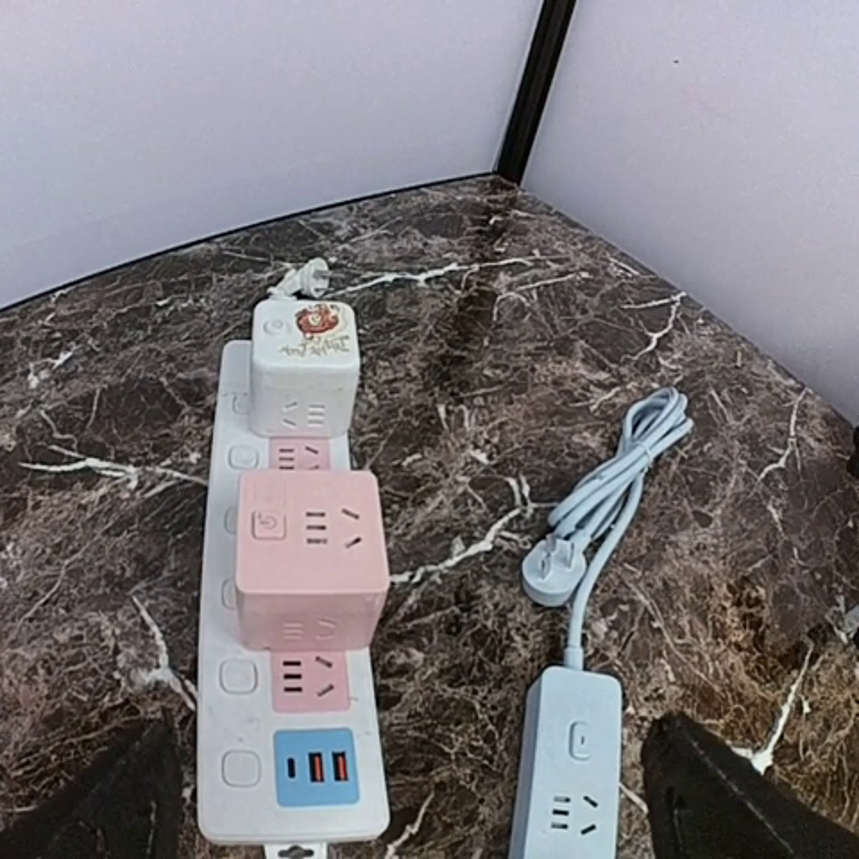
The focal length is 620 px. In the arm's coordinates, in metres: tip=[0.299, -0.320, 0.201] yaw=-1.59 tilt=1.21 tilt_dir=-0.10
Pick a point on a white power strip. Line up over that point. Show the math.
White power strip: at (290, 777)
Going straight down, the gripper lands at: (331, 854)
Gap right in the picture ≈ -0.020 m
Gap up in the picture ≈ 0.030 m
Picture right, in the arm's axes = (cos(yaw), sin(yaw)) = (cos(-1.59), sin(-1.59)) = (-0.019, -1.000)
Picture up, in the arm's axes = (-sin(yaw), cos(yaw)) = (1.000, -0.019)
Move = gap right × picture right + gap up × picture up = -0.020 × (-0.019, -1.000) + 0.030 × (1.000, -0.019) = (0.030, 0.019) m
New position = tip + move = (0.299, -0.320) + (0.030, 0.019) = (0.329, -0.301) m
Distance to move = √(0.030² + 0.019²) = 0.036 m
Already lined up (within 0.02 m)? 0.036 ≥ 0.02, so no
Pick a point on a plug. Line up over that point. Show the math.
Plug: at (553, 568)
Going straight down, the gripper lands at: (331, 854)
Gap right in the picture ≈ 0.113 m
Gap up in the picture ≈ 0.151 m
Picture right, in the arm's axes = (cos(yaw), sin(yaw)) = (cos(-1.59), sin(-1.59)) = (-0.019, -1.000)
Picture up, in the arm's axes = (-sin(yaw), cos(yaw)) = (1.000, -0.019)
Move = gap right × picture right + gap up × picture up = 0.113 × (-0.019, -1.000) + 0.151 × (1.000, -0.019) = (0.149, -0.116) m
New position = tip + move = (0.299, -0.320) + (0.149, -0.116) = (0.448, -0.436) m
Distance to move = √(0.149² + (-0.116)²) = 0.189 m
Already lined up (within 0.02 m)? 0.189 ≥ 0.02, so no
